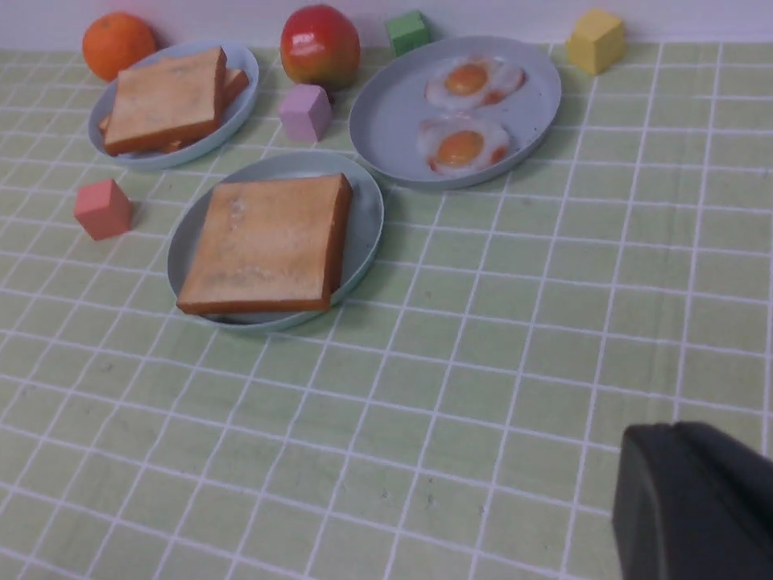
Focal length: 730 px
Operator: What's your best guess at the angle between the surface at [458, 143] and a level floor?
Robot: 6°
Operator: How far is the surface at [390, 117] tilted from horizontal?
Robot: 4°
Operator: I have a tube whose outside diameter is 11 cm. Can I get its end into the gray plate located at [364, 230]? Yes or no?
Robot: Yes
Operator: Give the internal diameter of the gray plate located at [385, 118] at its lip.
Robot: 18 cm
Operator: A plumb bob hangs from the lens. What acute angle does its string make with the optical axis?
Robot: 41°
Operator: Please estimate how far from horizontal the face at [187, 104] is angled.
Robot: 2°
